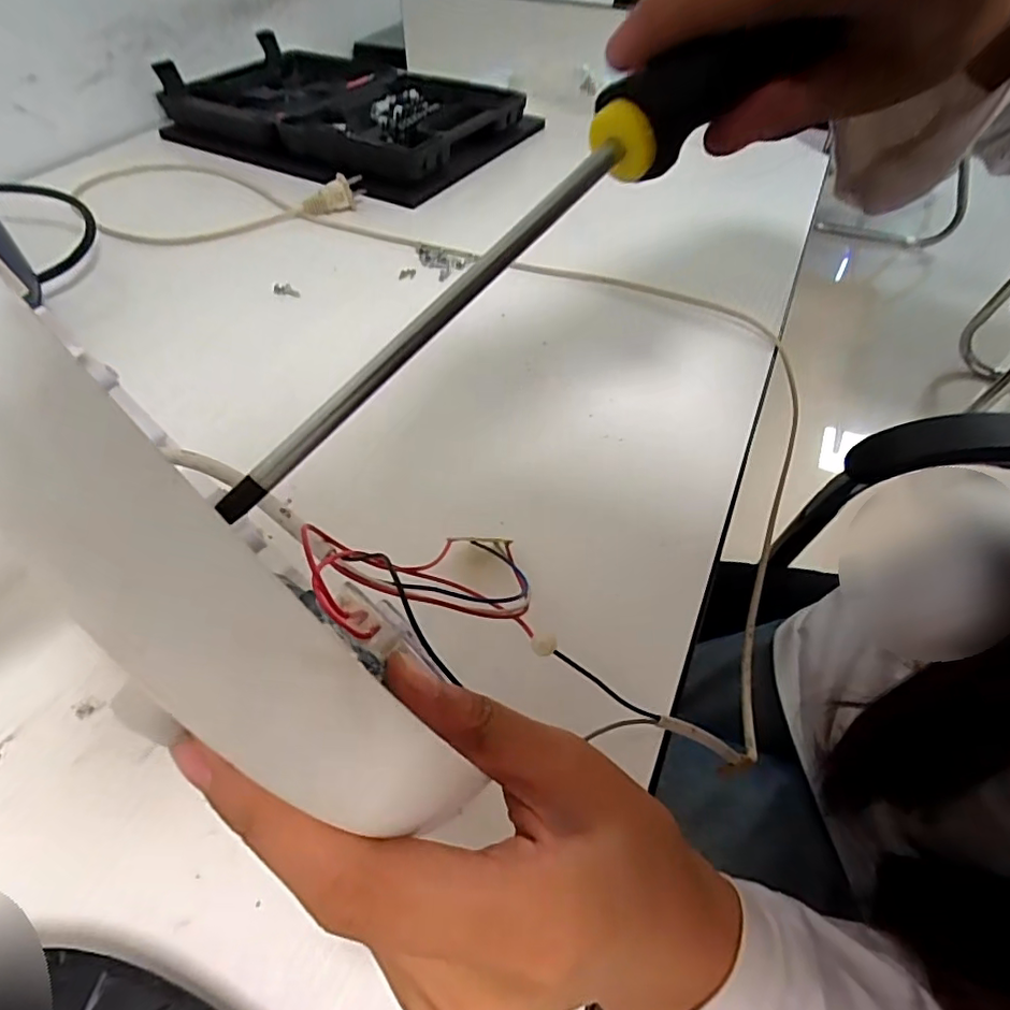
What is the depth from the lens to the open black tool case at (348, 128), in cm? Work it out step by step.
Opposite edges: (156, 62), (499, 155)
True size across the line of sight ≈ 39.4 cm
Apparent size = √((499 − 156)² + (155 − 62)²) = 355 px
Focal length ≈ 600 px
Depth = focal length × true size / apparent size = 600 × 39.4 / 355 = 66.6 cm
